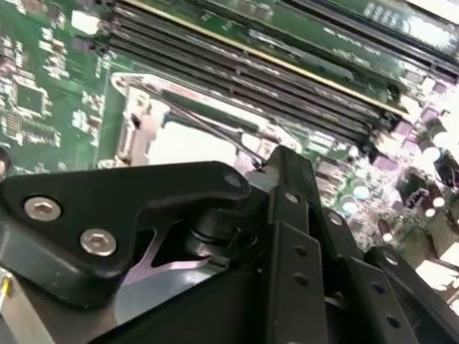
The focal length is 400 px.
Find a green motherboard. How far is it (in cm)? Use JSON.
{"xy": [21, 70], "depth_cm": 19.9}
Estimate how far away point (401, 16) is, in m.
0.169
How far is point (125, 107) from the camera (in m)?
0.204
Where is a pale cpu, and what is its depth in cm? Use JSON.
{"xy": [191, 143], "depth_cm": 20.8}
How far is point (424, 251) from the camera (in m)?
0.223
